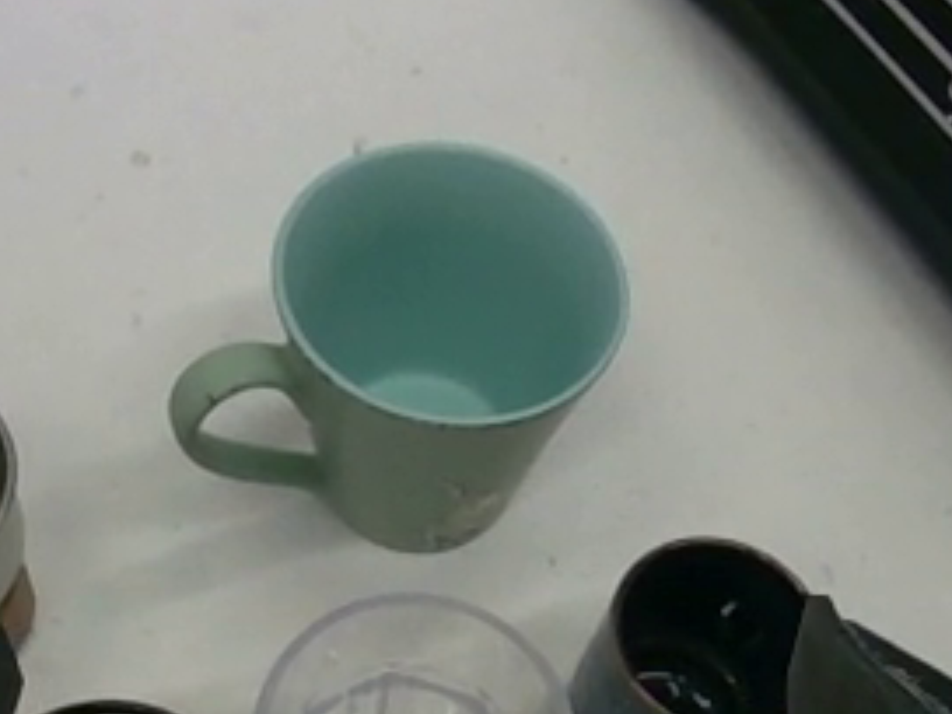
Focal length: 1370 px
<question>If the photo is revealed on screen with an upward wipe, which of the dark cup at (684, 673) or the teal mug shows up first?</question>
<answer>the dark cup</answer>
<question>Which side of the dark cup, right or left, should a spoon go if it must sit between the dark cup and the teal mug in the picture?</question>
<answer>left</answer>
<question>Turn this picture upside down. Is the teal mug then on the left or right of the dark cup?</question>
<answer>right</answer>
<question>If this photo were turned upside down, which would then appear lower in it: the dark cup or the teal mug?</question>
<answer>the teal mug</answer>
